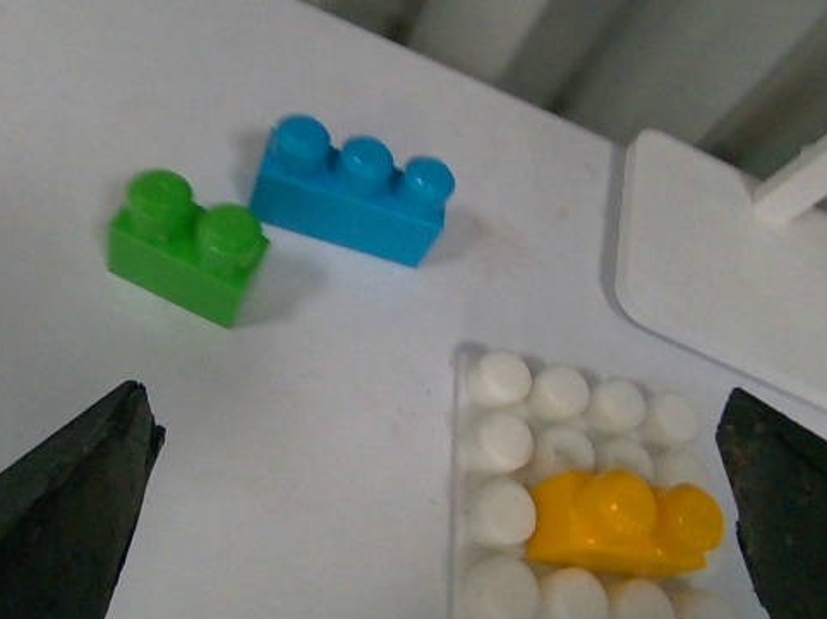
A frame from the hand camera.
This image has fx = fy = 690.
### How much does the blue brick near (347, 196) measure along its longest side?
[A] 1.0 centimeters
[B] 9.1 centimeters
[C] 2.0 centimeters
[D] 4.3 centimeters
[B] 9.1 centimeters

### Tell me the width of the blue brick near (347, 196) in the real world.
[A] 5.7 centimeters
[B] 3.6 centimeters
[A] 5.7 centimeters

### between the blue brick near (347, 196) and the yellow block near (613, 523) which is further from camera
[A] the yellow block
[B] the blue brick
[B] the blue brick

